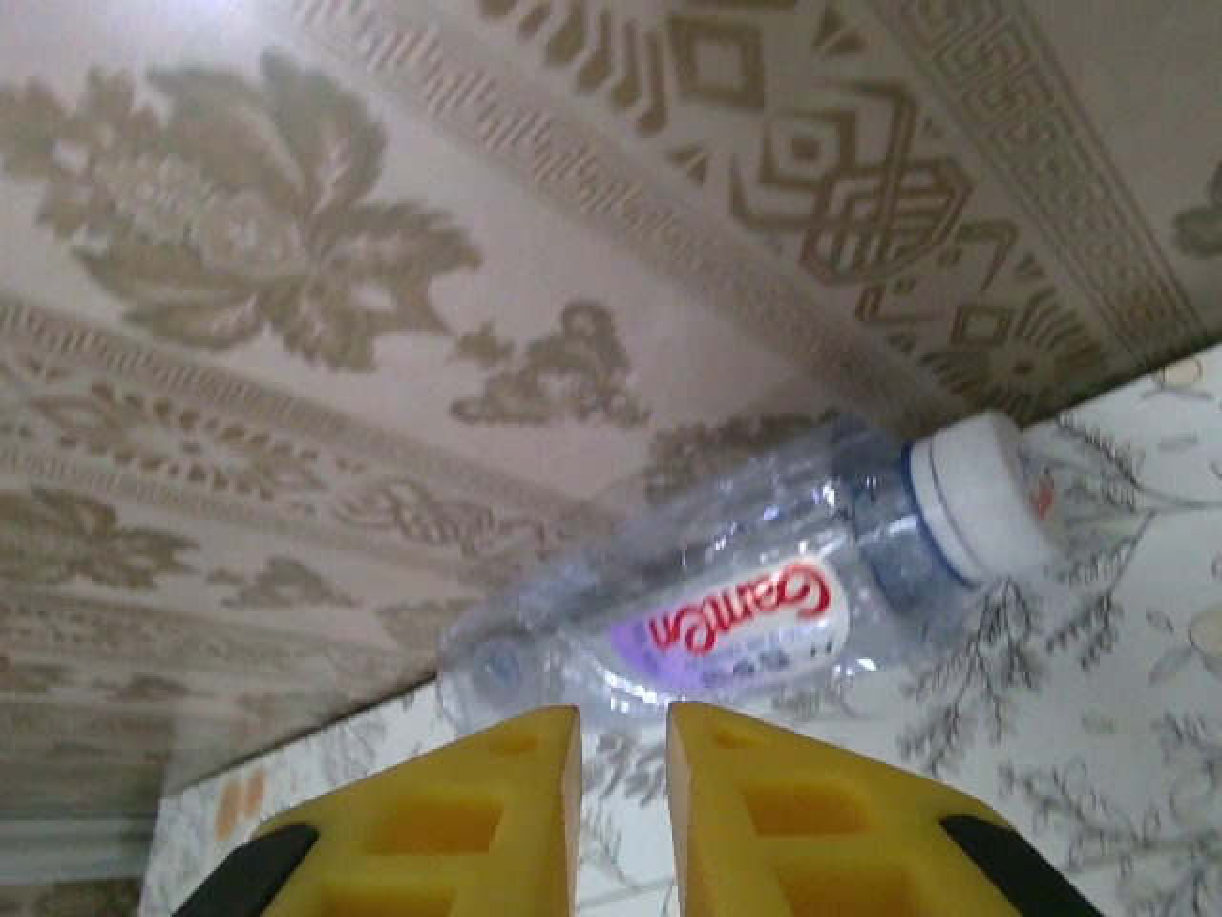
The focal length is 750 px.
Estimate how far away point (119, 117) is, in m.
0.10
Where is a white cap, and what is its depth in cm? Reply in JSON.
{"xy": [978, 501], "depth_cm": 14.0}
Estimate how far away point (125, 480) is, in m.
0.18
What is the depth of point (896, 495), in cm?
14.9
